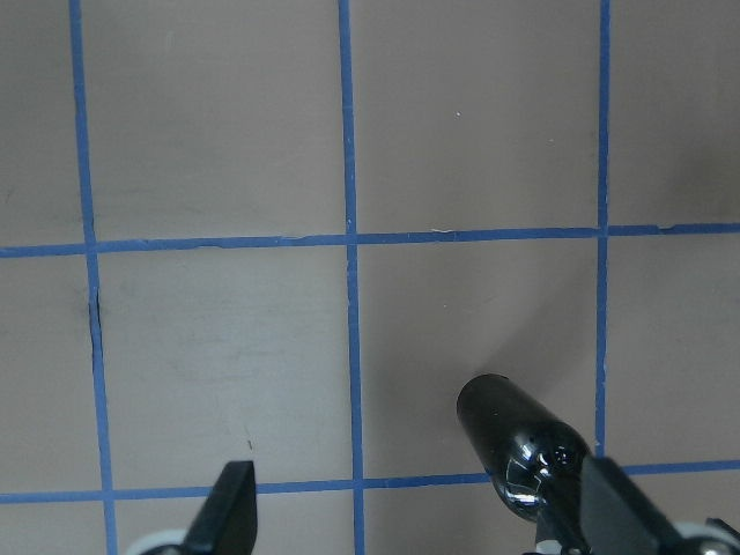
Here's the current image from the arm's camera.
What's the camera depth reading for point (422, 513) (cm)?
I'd say 52.6 cm.
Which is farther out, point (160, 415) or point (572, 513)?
Point (160, 415), I'd say.
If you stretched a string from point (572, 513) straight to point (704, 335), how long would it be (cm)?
I'd say 30.5 cm.
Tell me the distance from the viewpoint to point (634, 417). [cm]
About 52.7 cm from the camera.
